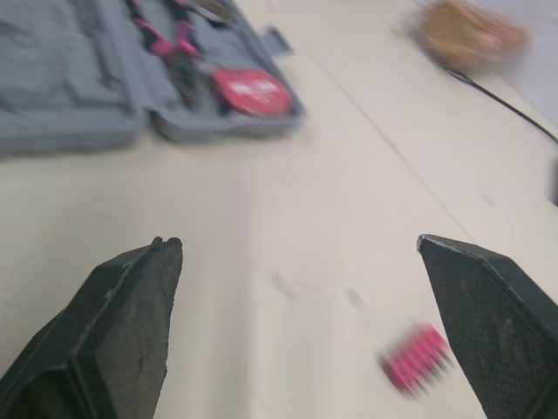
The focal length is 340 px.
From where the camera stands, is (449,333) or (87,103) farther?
(87,103)

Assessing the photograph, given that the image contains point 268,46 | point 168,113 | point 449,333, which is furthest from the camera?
point 268,46

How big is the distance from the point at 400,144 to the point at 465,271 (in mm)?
290

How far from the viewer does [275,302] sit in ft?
0.644

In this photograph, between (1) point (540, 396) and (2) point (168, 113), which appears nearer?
(1) point (540, 396)

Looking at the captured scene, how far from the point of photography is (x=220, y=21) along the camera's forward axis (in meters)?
0.334

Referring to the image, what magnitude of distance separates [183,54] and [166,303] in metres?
0.243

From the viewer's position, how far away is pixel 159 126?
0.232 metres

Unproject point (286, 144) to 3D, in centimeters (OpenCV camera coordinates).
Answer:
(0.5, -5.4, 28.0)

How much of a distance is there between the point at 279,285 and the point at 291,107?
14.8 centimetres

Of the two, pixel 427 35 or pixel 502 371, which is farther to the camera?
pixel 427 35

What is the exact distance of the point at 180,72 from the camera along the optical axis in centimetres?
26.2

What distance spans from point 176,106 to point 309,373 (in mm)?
196

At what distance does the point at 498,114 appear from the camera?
482mm

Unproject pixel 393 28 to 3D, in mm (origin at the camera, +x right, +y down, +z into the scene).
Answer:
(177, -286, 535)

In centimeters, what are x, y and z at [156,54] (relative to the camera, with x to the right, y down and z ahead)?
(-9.6, -12.2, 26.7)

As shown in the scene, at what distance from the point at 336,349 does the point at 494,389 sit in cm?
13.2

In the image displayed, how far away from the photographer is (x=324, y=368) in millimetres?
183

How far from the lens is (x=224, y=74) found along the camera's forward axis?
270 millimetres

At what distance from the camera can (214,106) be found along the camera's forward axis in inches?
10.37

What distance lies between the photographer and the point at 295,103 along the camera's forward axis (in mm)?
284

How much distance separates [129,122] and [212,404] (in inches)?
6.51

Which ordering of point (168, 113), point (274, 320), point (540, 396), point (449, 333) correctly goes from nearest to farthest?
point (540, 396)
point (449, 333)
point (274, 320)
point (168, 113)
